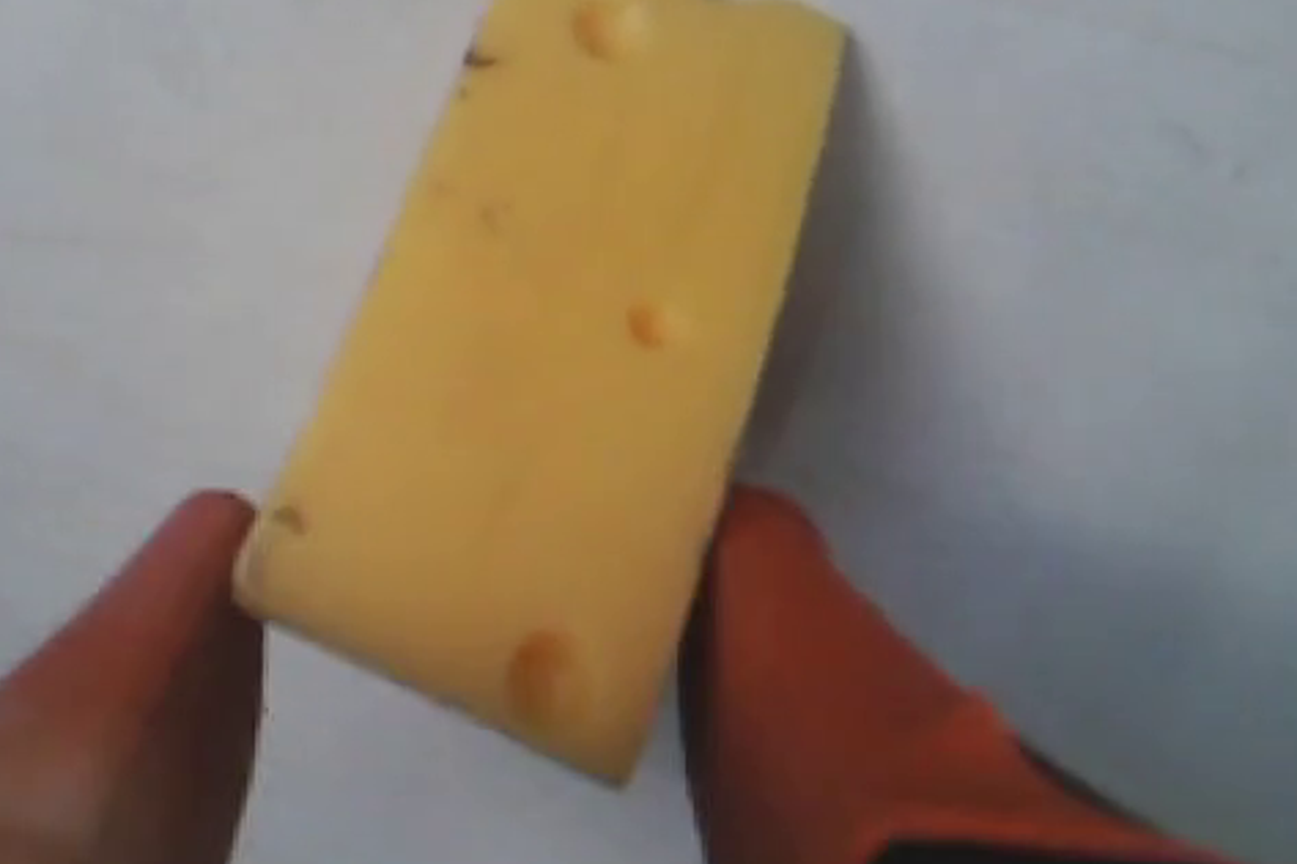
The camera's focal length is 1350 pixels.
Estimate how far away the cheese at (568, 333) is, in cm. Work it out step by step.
Physical span ≈ 3.2 cm
Opposite edges: (385, 253), (744, 411)
Apparent span = sqrt((744 - 385)^2 + (411 - 253)^2) = 392 px
Depth = focal length * physical span / apparent span = 1350 * 3.2 / 392 = 11.0 cm
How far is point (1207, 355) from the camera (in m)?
0.13
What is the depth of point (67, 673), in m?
0.09
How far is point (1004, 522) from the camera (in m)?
0.14
